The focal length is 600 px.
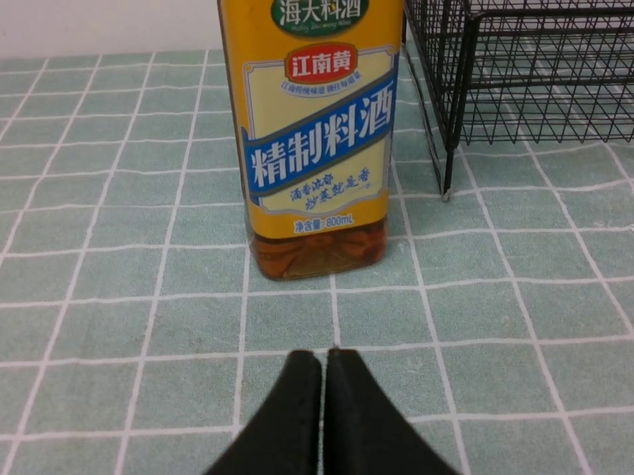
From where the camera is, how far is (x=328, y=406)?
10.0 cm

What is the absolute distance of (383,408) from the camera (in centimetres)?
9.1

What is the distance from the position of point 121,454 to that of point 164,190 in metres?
0.188

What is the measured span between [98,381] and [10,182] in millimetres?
190

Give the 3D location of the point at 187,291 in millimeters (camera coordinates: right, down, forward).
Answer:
(-70, 29, 319)

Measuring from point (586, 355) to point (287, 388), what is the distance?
233 millimetres

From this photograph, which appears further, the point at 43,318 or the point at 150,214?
the point at 150,214

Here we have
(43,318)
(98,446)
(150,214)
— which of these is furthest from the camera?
(150,214)

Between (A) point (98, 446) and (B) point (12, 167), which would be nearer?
(A) point (98, 446)

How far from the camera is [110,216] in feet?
1.211

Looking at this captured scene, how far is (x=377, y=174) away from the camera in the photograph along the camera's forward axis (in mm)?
293

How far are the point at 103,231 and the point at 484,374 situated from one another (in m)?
0.231

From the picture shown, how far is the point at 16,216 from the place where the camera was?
36.9cm

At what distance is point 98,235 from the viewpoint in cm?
35.5

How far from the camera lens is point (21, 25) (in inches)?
20.71

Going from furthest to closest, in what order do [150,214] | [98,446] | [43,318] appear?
[150,214] > [43,318] > [98,446]

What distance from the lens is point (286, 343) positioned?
292 mm

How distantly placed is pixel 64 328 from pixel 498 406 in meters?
0.213

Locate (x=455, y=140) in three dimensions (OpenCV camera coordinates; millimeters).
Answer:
(80, -56, 348)

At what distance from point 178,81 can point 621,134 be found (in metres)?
0.346

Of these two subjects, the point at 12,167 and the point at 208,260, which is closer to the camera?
the point at 208,260

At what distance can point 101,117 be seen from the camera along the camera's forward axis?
1.511 ft

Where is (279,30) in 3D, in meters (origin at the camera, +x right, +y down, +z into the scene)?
(-0.015, -0.081, 0.234)
